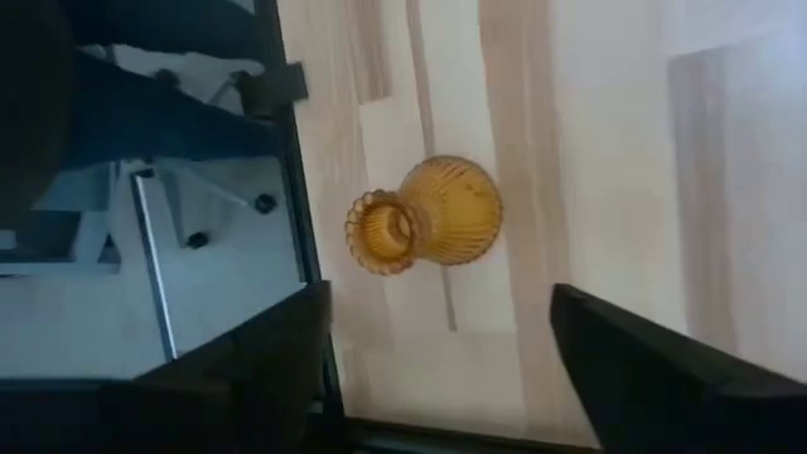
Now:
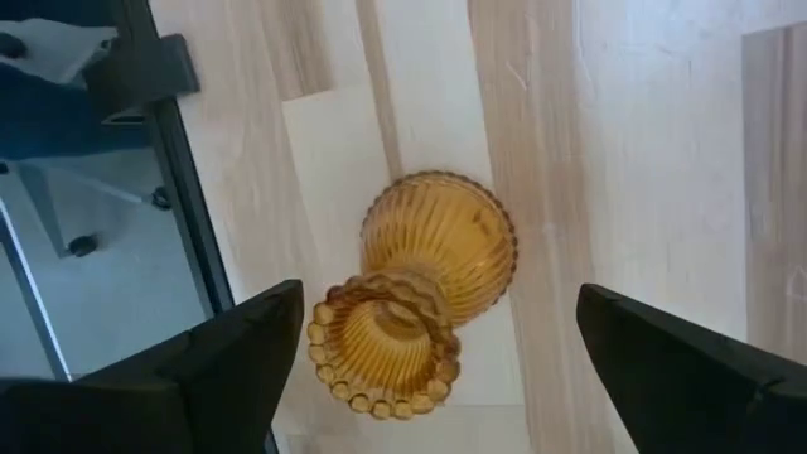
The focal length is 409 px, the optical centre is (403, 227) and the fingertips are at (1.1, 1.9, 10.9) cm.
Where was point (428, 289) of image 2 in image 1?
[422, 218]
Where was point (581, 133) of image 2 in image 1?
[557, 132]
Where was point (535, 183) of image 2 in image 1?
[525, 173]
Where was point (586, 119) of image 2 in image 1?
[560, 121]
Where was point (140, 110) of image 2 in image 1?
[271, 111]
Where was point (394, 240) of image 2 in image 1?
[417, 188]
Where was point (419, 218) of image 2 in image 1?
[434, 179]
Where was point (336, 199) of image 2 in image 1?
[389, 171]
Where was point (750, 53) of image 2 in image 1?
[675, 71]
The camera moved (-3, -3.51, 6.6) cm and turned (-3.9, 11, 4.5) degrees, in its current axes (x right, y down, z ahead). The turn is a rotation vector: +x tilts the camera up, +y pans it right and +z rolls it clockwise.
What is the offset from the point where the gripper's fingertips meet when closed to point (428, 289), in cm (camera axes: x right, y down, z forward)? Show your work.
Same point in image 1: (422, 218)
Lens distortion: small
With the camera's turn undone = (422, 218) rotated by (3.9, -11, -4.5) degrees = (341, 191)
Disparity in y = 191 - 289 = -98 px
Pixels from centre = 191 - 227 = -36 px
Depth = (focal length * move down - pixels from centre * move ahead) / disparity = (409 * (-3.51) - (-36) * 6.6) / (-98) = (-1435.59 - (-237.6)) / (-98) = -1197.99 / (-98) = 12.2 cm
Right of the camera = (x - centre x) * depth / focal length = (428 - 403) * 12.2 / 409 = 0.7 cm
Down from the camera = (y - centre y) * depth / focal length = (289 - 227) * 12.2 / 409 = 1.8 cm
Offset = (right, down, depth) - fingertips = (0.7, 1.8, 12.2) - (1.1, 1.9, 10.9) = (-0.4, -0.1, 1.3) cm
Would the fingertips close on that exact spot? maybe
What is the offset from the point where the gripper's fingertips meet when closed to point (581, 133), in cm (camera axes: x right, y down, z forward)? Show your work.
Same point in image 1: (557, 132)
Lens distortion: small
With the camera's turn undone = (557, 132) rotated by (3.9, -11, -4.5) degrees = (466, 99)
Disparity in x = 466 - 581 = -115 px
Pixels from centre = 466 - 403 = 63 px
Depth = (focal length * move right - pixels from centre * move ahead) / disparity = (409 * (-3) - 63 * 6.6) / (-115) = (-1227 - 415.8) / (-115) = -1642.8 / (-115) = 14.3 cm
Right of the camera = (x - centre x) * depth / focal length = (581 - 403) * 14.3 / 409 = 6.2 cm
Down from the camera = (y - centre y) * depth / focal length = (133 - 227) * 14.3 / 409 = -3.3 cm
Offset = (right, down, depth) - fingertips = (6.2, -3.3, 14.3) - (1.1, 1.9, 10.9) = (5.1, -5.2, 3.4) cm
Would the fingertips close on that exact spot? no
